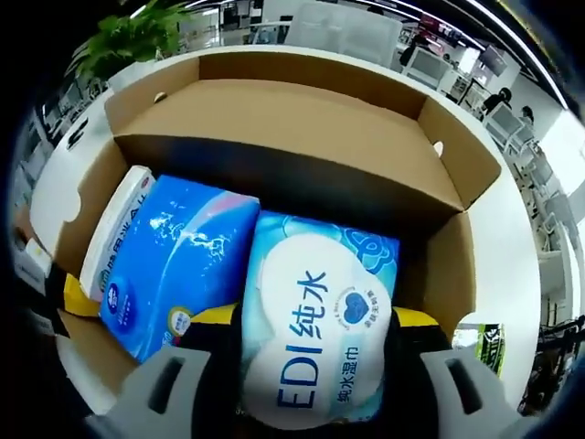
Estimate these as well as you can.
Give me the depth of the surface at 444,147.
4.9 inches.
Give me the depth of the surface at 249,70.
6.8 inches.
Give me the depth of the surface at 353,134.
4.6 inches.
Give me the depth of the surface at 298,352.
2.9 inches.
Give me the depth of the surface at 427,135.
6.0 inches.
